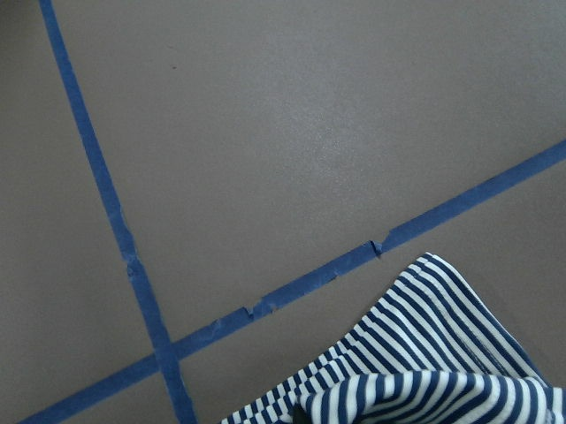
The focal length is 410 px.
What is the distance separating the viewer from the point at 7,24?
34.0cm

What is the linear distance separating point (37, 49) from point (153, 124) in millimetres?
133

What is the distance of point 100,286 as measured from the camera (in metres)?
0.235

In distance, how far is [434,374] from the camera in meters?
0.183

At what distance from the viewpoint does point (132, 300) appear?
0.230 metres

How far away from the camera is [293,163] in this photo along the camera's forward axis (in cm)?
25.5

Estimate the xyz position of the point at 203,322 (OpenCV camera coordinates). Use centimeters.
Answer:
(-4.3, 6.0, 22.0)

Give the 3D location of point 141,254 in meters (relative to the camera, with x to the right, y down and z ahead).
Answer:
(-0.084, 0.026, 0.241)

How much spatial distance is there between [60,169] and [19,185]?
0.029m

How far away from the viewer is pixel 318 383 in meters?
0.197

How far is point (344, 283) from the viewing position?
0.220m

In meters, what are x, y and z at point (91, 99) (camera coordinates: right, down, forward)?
(-0.139, -0.080, 0.295)

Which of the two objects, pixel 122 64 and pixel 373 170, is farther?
pixel 122 64

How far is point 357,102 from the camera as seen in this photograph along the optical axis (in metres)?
0.268

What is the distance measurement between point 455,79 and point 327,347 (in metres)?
0.189

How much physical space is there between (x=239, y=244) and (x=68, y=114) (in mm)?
165

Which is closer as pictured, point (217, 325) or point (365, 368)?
point (365, 368)

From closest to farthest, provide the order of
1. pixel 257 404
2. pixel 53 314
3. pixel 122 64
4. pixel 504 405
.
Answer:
pixel 504 405
pixel 257 404
pixel 53 314
pixel 122 64

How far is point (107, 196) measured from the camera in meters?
0.260

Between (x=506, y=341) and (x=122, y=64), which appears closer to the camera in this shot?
(x=506, y=341)

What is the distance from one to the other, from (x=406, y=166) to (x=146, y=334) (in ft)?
0.578

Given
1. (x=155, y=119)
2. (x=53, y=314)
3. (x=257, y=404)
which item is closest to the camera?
(x=257, y=404)

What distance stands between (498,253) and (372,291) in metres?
0.070
